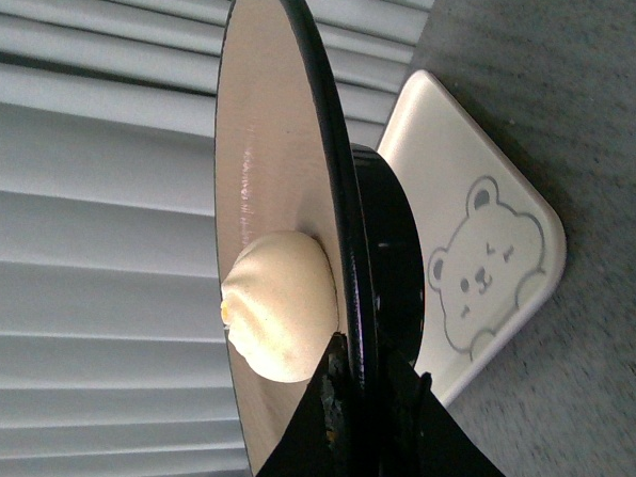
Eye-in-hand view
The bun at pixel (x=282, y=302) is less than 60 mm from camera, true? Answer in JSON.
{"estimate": false}
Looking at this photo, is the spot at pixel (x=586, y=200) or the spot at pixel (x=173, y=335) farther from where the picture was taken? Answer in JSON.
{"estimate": "spot at pixel (x=173, y=335)"}
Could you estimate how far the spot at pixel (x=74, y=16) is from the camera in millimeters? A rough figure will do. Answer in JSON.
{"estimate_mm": 359}
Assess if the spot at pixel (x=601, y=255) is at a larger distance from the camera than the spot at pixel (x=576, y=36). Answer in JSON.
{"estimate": false}
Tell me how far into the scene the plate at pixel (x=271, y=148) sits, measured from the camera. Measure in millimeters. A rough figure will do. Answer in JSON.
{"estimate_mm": 197}
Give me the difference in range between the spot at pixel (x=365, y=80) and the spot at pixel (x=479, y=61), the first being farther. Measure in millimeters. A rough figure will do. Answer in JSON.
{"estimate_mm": 121}
